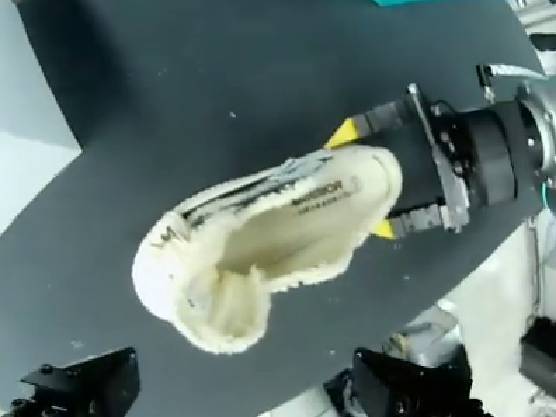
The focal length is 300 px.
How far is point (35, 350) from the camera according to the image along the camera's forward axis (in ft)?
0.80

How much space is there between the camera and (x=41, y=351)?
245 mm

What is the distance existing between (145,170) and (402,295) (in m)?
0.32

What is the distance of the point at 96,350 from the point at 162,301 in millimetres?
140

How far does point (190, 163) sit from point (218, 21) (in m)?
0.16

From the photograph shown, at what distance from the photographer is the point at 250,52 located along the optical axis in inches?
11.04

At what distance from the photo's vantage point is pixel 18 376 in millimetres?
235

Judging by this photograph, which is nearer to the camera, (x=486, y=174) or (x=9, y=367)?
(x=486, y=174)

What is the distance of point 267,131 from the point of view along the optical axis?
288 mm

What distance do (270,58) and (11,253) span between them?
36.0 cm

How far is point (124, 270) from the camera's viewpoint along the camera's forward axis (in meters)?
0.27

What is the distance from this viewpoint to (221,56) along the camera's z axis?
0.28 m

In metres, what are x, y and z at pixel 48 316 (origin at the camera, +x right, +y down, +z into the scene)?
(-0.261, 0.116, 0.247)

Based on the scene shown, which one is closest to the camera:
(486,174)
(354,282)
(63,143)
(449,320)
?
(486,174)

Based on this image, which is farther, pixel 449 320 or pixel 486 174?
pixel 449 320

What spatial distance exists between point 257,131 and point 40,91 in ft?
0.76

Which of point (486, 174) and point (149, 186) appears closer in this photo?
point (486, 174)

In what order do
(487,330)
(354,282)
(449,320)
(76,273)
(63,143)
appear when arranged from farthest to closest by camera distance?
(487,330)
(449,320)
(354,282)
(76,273)
(63,143)

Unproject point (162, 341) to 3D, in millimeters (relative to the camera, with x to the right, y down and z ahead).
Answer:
(-123, 141, 277)

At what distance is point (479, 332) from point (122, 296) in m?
1.81

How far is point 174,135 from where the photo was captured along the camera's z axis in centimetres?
27.0

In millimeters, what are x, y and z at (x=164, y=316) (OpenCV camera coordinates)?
(-99, 94, 235)

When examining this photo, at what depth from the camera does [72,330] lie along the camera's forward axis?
0.835 ft
